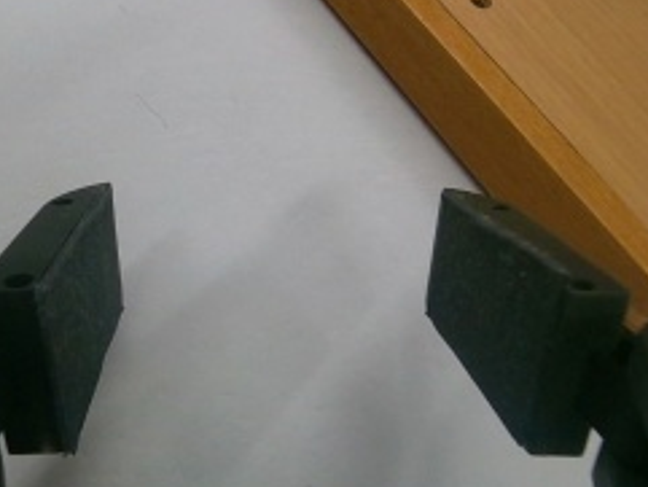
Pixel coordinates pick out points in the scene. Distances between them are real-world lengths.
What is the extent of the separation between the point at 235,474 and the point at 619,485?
0.205 ft

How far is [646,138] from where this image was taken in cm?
14.8

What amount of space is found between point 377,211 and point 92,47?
8.1cm

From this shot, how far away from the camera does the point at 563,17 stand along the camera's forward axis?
0.525 ft

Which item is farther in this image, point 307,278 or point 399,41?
point 399,41

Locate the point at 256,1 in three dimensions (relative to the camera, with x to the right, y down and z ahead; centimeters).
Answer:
(-1.9, -6.8, 16.2)

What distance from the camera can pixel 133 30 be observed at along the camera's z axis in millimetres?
145

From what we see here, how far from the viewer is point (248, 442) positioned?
110mm

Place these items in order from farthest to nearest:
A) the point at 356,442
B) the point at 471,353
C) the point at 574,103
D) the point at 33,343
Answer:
1. the point at 574,103
2. the point at 356,442
3. the point at 471,353
4. the point at 33,343

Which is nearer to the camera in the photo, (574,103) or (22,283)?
(22,283)

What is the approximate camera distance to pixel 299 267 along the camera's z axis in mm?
130

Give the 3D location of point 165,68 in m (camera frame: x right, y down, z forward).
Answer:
(-0.040, -0.044, 0.142)

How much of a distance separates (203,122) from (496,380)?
0.088m

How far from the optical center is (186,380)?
4.37 inches

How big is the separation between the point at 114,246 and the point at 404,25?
9.4cm

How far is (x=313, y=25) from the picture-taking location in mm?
164

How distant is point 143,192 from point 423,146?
73mm

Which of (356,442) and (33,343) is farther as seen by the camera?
(356,442)

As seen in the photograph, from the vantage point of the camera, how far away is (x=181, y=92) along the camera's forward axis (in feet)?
0.462

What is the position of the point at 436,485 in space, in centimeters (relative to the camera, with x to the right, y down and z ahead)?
(2.1, 4.7, 11.8)

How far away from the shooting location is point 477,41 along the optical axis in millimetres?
147

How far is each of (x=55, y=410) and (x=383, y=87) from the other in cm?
12.1

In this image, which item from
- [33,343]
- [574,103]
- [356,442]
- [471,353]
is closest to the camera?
[33,343]
